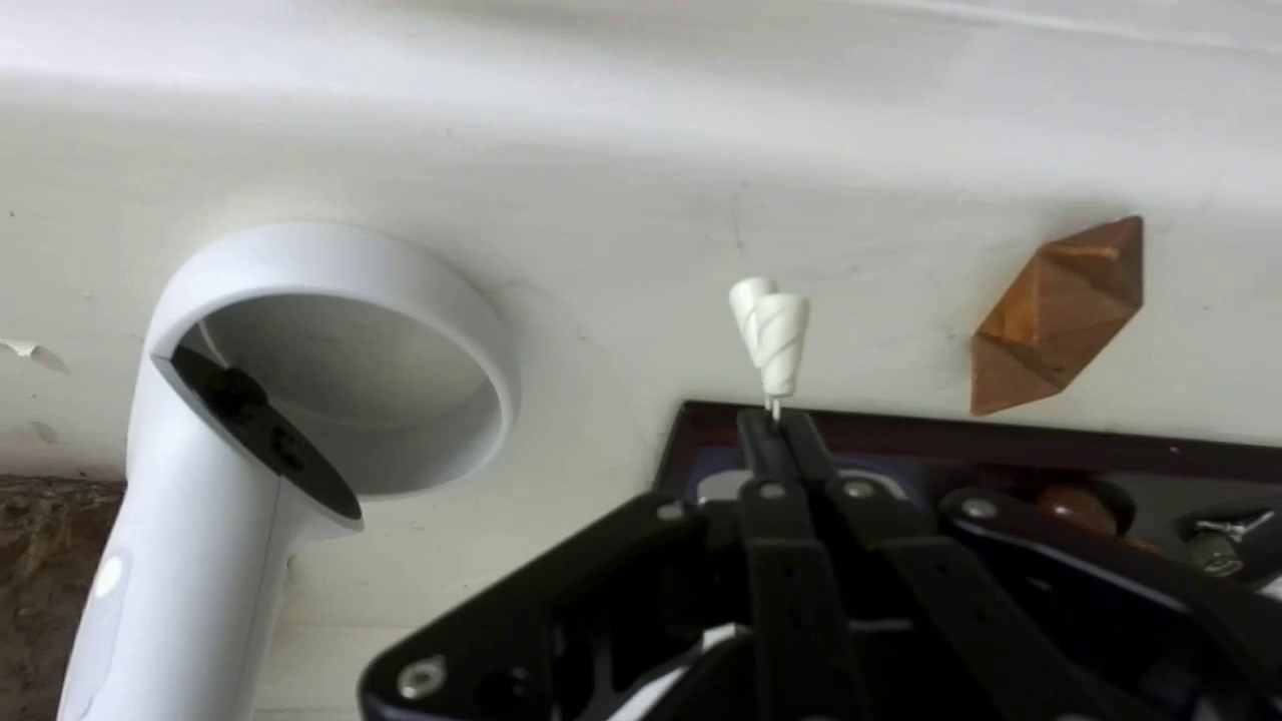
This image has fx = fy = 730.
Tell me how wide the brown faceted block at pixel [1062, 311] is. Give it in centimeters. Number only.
3.0
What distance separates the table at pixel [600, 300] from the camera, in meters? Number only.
0.205
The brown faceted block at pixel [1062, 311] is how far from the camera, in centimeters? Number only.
19.8
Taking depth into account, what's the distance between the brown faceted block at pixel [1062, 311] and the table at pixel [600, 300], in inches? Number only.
4.9
